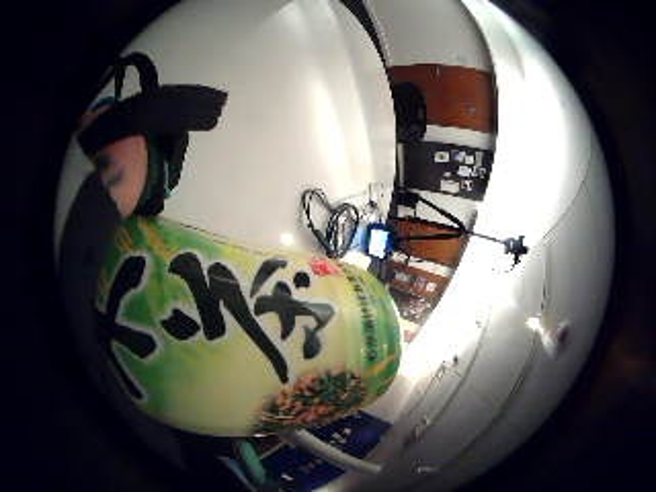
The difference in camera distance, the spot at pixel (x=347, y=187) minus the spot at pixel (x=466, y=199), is -119.0 cm.
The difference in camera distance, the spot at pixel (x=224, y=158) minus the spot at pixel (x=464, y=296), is -147.1 cm.
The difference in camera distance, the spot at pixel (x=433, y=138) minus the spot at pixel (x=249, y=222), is 126.8 cm.
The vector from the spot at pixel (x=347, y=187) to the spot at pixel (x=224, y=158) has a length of 31.0 cm.
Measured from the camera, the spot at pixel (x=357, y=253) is 57.4 cm away.
